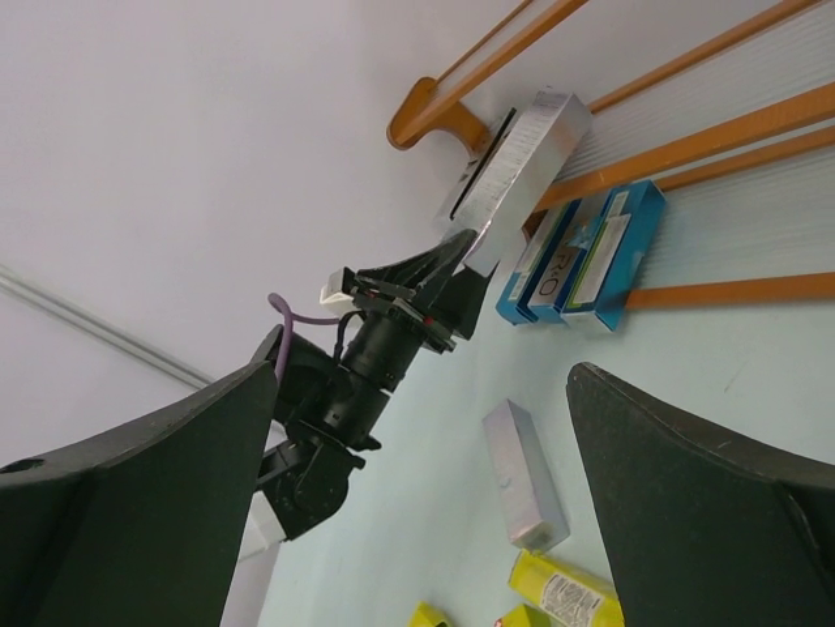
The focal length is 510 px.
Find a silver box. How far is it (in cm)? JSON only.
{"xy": [531, 510], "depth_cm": 47.0}
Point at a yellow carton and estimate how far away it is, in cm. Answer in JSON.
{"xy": [572, 594], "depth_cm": 39.1}
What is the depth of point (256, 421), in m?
0.135
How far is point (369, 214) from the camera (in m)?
0.789
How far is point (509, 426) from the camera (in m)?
0.564
